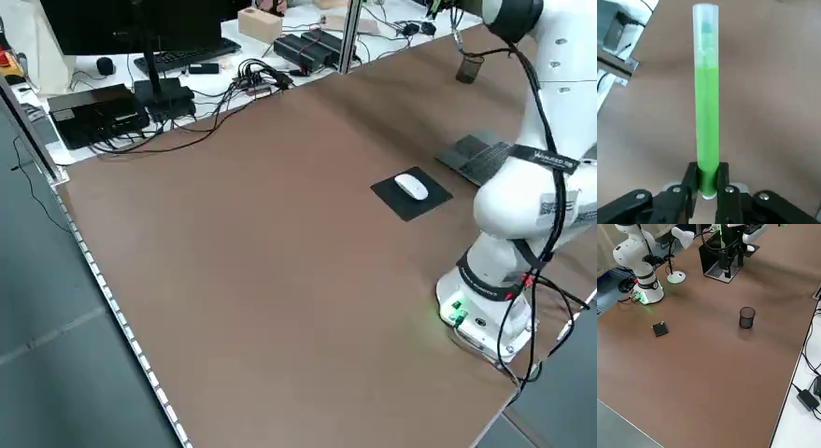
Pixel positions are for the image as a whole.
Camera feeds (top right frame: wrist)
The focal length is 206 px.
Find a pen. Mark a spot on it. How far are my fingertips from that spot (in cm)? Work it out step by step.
Where the fingertips would meet: pixel (709, 173), depth ≈ 15.6 cm
Pen: pixel (707, 94), depth ≈ 12.6 cm
Forward = object depth - fingertip depth = 12.6 - 15.6 = -3.0 cm
Right of the fingertips ≈ 0.0 cm
Down from the fingertips ≈ -5.8 cm
Total distance = √(forward² + right² + down²) = √((-3.0)² + 0.0² + (-5.8)²) = 6.5 cm
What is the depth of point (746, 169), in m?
0.495
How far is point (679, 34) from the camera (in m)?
0.561
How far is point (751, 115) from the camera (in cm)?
50.8
